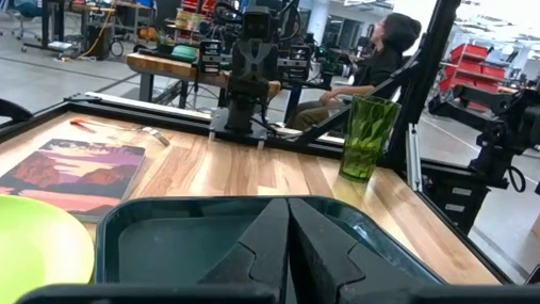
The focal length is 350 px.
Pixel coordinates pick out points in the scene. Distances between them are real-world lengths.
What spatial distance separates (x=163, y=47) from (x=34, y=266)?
1812mm

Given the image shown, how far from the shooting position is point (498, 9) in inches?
187.82

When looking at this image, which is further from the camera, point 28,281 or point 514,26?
point 514,26

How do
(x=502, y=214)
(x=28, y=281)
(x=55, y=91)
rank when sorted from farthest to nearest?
(x=55, y=91) > (x=502, y=214) > (x=28, y=281)

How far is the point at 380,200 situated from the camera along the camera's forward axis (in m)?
0.622

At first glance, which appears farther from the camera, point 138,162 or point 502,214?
point 502,214

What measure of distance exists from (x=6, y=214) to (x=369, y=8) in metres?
5.134

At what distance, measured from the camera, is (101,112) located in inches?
28.60

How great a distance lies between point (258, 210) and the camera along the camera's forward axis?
483 mm

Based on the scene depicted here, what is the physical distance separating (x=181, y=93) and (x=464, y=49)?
14.249 ft

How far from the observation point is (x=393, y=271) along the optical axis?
6.4cm

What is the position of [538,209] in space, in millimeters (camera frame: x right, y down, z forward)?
(2584, 555, 3367)

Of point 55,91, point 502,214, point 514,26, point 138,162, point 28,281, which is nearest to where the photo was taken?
point 28,281

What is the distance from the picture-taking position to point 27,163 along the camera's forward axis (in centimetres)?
46.9

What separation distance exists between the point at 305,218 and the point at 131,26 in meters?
5.809

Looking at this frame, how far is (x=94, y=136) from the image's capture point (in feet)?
2.028

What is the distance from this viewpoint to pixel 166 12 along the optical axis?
5037 millimetres

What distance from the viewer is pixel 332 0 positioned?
15.740 feet

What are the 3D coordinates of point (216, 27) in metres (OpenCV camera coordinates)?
(-0.293, -0.682, 1.883)

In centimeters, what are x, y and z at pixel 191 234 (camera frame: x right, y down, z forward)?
(-9.4, 9.8, 40.7)

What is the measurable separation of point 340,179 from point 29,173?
51.4 cm

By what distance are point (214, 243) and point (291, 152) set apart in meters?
0.402

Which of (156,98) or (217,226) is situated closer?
(217,226)
